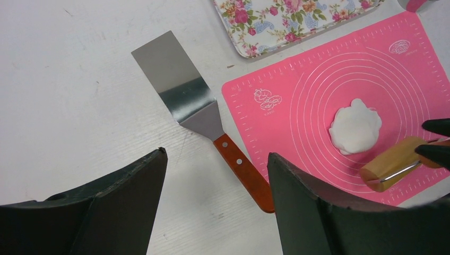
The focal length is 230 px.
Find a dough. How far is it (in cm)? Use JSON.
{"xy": [353, 130], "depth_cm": 37.1}
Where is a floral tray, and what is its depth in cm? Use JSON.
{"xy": [266, 24], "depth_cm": 37.8}
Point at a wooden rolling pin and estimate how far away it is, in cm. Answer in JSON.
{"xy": [399, 160], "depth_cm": 31.8}
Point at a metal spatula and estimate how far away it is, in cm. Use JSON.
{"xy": [164, 62], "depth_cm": 35.4}
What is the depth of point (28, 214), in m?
0.05
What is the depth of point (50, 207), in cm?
5.4
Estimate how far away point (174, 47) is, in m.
0.36
